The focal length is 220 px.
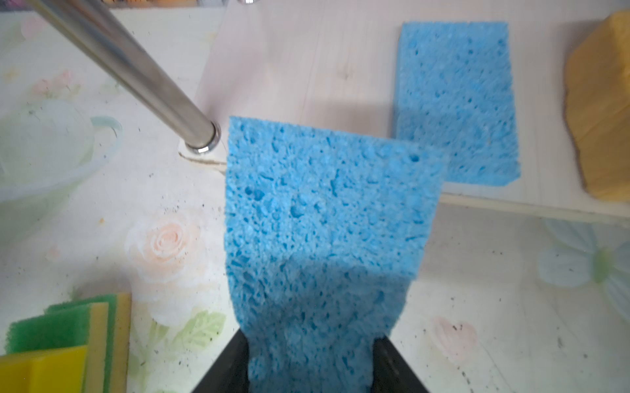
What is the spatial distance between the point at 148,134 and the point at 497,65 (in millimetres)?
353

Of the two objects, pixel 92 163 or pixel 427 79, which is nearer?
pixel 427 79

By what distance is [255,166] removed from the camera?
0.255 feet

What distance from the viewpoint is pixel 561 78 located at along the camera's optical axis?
0.164 m

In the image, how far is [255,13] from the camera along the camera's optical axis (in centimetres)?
21.3

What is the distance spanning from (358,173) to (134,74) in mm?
125

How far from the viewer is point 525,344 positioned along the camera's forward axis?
0.177m

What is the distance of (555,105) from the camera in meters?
0.159

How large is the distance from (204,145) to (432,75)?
178 millimetres

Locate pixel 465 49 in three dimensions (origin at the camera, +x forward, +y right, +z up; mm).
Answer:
(162, 115, 109)

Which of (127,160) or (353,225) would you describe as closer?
(353,225)

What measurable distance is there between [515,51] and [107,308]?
1.303 feet

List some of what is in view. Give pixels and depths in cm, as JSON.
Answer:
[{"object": "blue sponge", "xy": [324, 221], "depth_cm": 7.5}]

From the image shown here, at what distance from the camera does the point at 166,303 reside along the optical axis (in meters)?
0.217

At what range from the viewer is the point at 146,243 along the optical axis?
0.236 m

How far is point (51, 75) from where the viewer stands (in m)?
0.324

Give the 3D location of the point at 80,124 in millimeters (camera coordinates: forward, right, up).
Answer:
(292, -302, 105)

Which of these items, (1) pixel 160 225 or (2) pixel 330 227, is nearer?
(2) pixel 330 227
